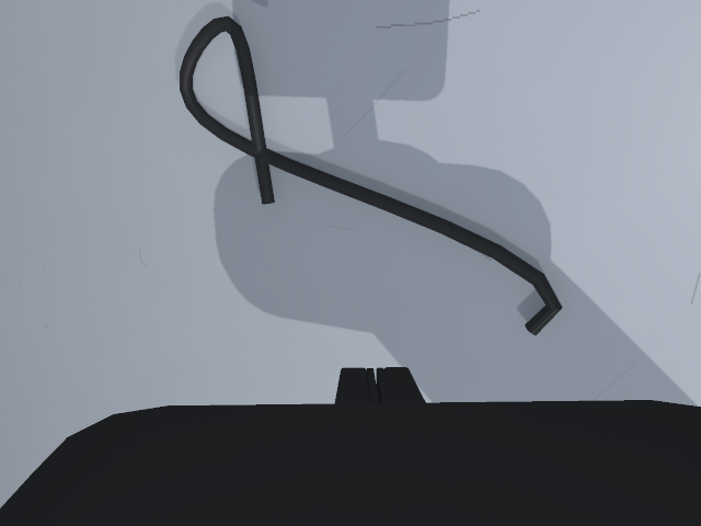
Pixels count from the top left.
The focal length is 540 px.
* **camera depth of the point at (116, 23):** 9.8 in
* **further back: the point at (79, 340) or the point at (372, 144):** the point at (79, 340)
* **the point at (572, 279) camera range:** 8.0 in
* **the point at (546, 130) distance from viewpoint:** 7.5 in
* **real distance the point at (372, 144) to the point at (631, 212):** 3.9 in
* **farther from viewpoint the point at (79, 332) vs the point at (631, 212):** the point at (79, 332)
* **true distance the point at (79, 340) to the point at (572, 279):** 10.9 in
